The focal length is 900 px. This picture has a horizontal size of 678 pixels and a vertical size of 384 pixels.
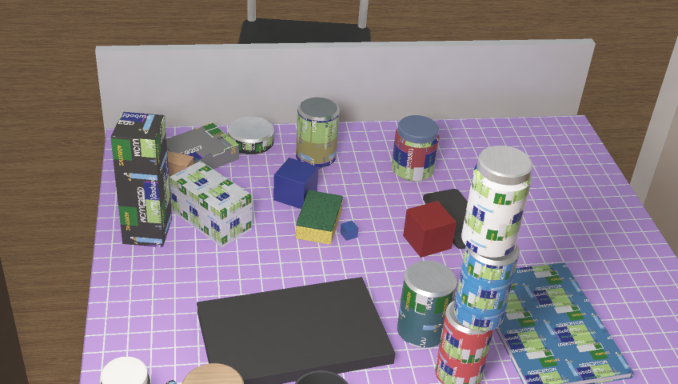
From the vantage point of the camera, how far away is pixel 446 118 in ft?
6.09

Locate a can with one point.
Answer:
[252, 134]

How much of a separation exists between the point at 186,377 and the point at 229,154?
0.62 metres

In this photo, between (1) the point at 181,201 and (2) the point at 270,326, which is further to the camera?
(1) the point at 181,201

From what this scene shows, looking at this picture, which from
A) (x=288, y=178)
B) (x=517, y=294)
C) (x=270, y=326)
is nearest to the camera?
(x=270, y=326)

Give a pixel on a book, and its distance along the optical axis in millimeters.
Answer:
(557, 331), 1326 millimeters

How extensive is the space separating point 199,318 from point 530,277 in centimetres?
51.7

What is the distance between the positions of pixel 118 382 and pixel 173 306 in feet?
0.85

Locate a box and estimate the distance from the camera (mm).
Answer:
(141, 178), 1355 mm

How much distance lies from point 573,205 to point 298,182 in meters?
0.49

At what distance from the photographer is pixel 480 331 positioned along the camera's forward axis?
1.17m

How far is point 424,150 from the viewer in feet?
5.15

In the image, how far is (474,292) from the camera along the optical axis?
112.5cm

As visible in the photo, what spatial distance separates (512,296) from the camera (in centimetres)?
138.0

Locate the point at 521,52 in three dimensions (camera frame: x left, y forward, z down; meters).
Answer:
(-0.361, 1.783, -0.275)

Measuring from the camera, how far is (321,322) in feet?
4.26

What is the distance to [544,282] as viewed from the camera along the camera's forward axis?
1408mm

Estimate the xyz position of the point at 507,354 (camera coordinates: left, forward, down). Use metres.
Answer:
(-0.242, 1.300, 0.234)

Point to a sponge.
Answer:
(319,217)

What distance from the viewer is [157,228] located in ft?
4.63

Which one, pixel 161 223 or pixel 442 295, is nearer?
pixel 442 295
